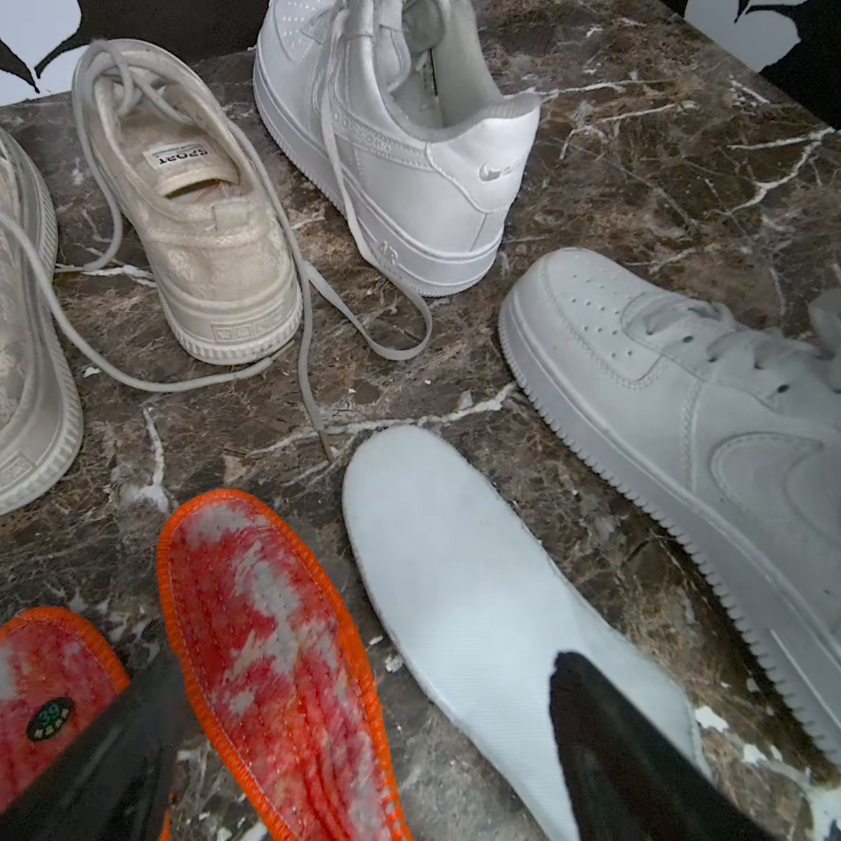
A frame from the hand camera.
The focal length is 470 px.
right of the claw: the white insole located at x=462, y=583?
Yes

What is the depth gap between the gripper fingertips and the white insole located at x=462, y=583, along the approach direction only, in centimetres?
Around 9.8 centimetres

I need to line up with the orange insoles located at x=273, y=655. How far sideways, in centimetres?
Left: 3.8 centimetres

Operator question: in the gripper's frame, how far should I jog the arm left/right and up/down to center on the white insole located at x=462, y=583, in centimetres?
Right: 4.8 centimetres, down: 7.8 centimetres

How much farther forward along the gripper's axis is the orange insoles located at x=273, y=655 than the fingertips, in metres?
Around 0.077 metres

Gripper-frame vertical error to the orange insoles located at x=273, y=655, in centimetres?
Down: 9.7 centimetres

